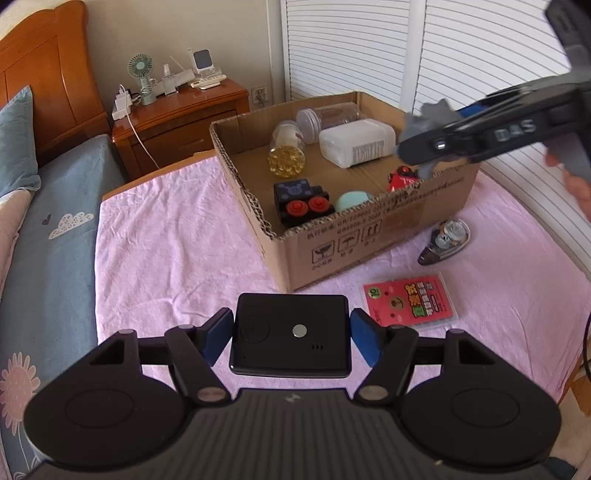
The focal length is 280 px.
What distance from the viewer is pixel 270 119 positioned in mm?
366

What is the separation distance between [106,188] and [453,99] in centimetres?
88.0

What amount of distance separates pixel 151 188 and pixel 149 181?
0.02 m

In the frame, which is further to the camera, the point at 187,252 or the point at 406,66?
the point at 406,66

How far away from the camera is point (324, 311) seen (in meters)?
0.15

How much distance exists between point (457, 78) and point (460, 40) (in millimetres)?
97

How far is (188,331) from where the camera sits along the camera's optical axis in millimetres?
101

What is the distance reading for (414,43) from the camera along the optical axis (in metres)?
0.49

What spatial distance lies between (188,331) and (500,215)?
0.39 m

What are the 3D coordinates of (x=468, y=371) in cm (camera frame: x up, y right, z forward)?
(-3.5, 5.0, 6.0)

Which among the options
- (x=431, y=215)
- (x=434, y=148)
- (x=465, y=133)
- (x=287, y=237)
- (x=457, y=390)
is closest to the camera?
(x=457, y=390)

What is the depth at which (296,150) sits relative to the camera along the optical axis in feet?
0.99

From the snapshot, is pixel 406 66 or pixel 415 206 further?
pixel 406 66

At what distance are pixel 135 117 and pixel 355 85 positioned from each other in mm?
761

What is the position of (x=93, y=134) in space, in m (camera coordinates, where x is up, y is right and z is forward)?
(0.413, -0.721, 0.745)

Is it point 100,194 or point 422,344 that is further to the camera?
point 100,194

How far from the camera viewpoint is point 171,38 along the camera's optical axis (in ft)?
2.67

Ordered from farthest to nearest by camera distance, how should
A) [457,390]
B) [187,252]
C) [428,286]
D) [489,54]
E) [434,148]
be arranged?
[489,54]
[187,252]
[428,286]
[434,148]
[457,390]

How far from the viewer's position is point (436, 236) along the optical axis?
0.889 ft

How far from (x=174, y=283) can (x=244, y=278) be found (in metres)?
0.07

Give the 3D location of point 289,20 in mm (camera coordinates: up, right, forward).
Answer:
(1006, -9, 910)

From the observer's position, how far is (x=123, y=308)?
23.6 centimetres

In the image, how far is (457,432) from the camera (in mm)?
40
